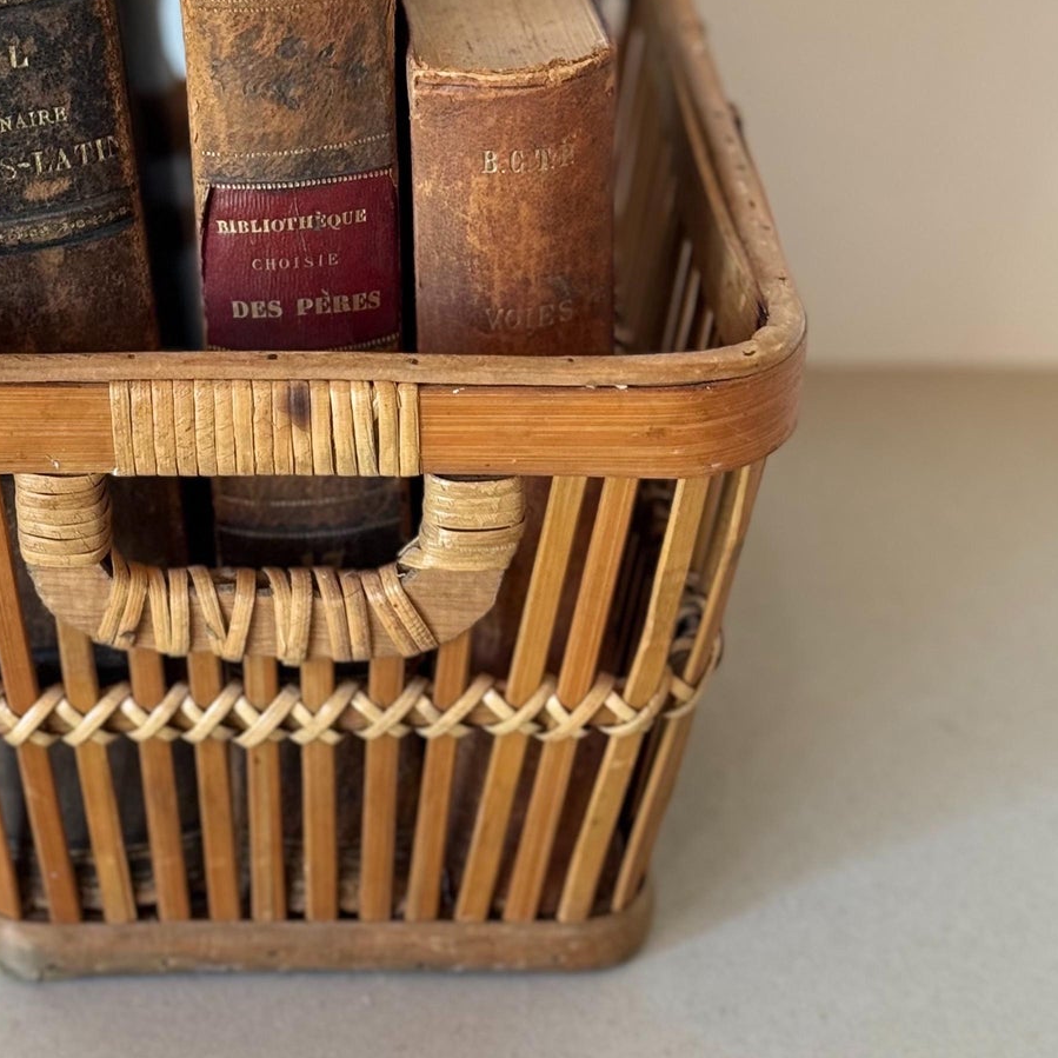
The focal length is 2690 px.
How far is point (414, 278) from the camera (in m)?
0.604
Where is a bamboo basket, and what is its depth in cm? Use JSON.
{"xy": [340, 672], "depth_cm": 63.5}
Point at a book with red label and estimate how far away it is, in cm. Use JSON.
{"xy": [288, 104], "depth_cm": 57.9}
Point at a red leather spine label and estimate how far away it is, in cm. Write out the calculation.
Location: (301, 265)
Opposite edges: (200, 279), (394, 252)
Size in the image = sqrt((394 - 200)**2 + (279 - 252)**2) = 196 px
Physical size ~ 4.3 cm
Distance = focal length * physical size / size in the image = 2690 * 4.3 / 196 = 59.0 cm
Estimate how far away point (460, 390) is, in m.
0.561
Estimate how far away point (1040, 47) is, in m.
0.807
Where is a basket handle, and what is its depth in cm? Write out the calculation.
Location: (270, 591)
Opposite edges: (30, 573), (499, 580)
Size in the image = sqrt((499 - 30)**2 + (580 - 573)**2) = 469 px
Physical size ~ 10.3 cm
Distance = focal length * physical size / size in the image = 2690 * 10.3 / 469 = 59.1 cm
